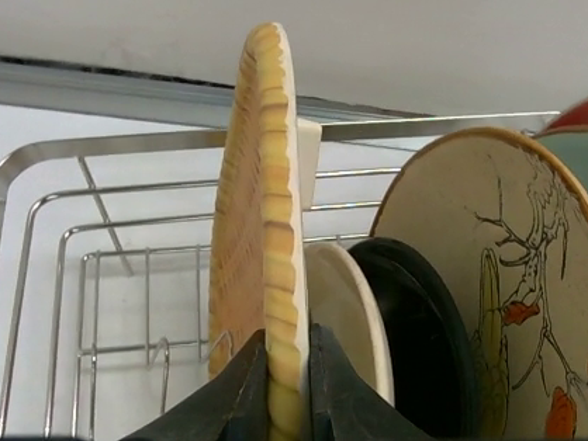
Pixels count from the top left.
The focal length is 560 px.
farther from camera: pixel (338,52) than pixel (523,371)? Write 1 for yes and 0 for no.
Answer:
1
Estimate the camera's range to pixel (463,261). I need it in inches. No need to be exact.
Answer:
9 inches
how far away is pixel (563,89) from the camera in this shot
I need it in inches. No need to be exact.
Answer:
16 inches
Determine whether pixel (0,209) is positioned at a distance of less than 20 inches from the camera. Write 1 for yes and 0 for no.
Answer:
1
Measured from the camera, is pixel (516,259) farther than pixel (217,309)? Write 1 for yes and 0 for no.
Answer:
0
